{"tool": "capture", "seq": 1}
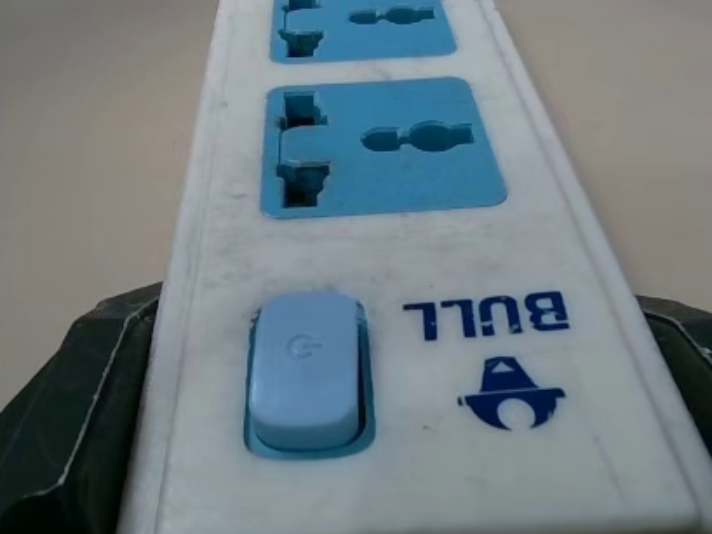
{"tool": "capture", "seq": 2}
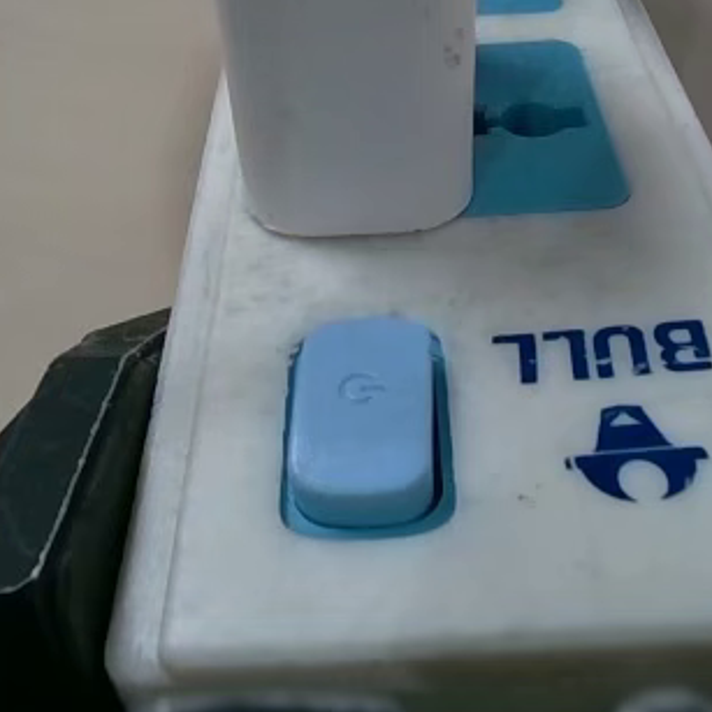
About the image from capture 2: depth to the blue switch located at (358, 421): 0.069 m
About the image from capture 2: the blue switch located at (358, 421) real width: 0.011 m
